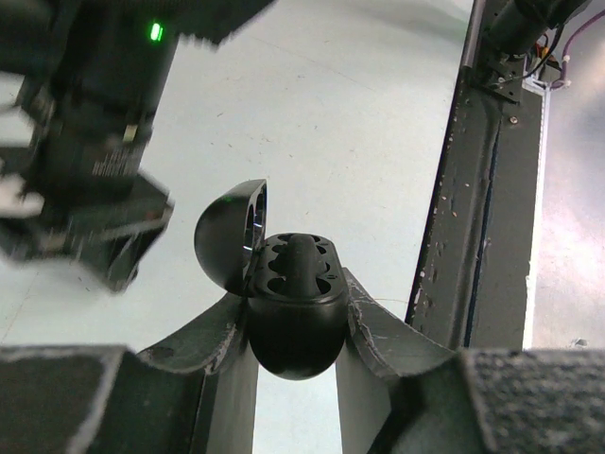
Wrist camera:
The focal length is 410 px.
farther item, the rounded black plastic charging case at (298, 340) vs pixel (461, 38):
pixel (461, 38)
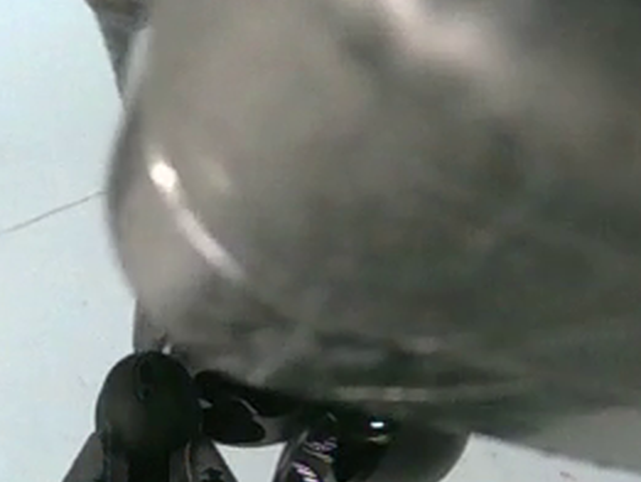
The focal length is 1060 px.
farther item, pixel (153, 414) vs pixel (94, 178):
pixel (94, 178)
